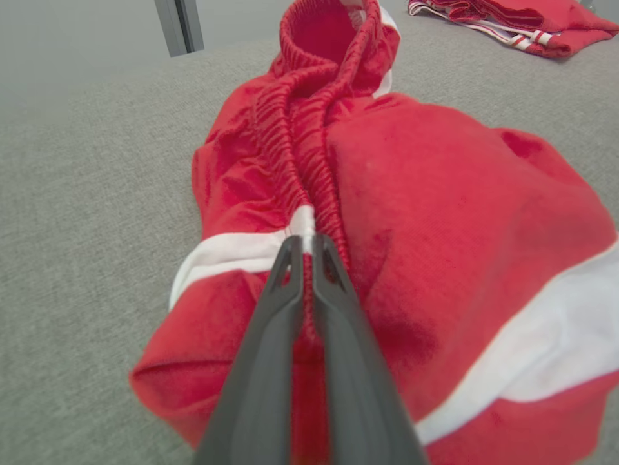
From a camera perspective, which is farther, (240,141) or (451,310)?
(240,141)

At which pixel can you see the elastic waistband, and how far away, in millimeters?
[296,148], 117 millimeters

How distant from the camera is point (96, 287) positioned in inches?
5.05

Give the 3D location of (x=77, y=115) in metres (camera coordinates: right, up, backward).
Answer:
(-0.158, 0.080, -0.211)

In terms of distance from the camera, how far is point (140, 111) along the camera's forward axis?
0.690 feet

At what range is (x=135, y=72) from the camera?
9.95 inches

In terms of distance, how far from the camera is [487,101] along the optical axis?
22.1 cm

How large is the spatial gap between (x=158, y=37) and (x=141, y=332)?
552 millimetres

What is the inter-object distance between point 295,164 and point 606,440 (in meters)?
0.15

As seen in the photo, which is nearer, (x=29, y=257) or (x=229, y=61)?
(x=29, y=257)

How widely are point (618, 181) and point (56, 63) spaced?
0.66 meters

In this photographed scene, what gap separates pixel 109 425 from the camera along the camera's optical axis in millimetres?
101

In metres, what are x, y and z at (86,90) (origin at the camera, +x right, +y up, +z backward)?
(-0.169, 0.108, -0.234)

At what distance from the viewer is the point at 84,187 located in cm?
16.2

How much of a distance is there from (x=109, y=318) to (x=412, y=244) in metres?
0.11

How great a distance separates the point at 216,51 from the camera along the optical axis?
28.0 centimetres

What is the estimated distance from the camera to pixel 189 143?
0.18m

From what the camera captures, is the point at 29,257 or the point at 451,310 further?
the point at 29,257
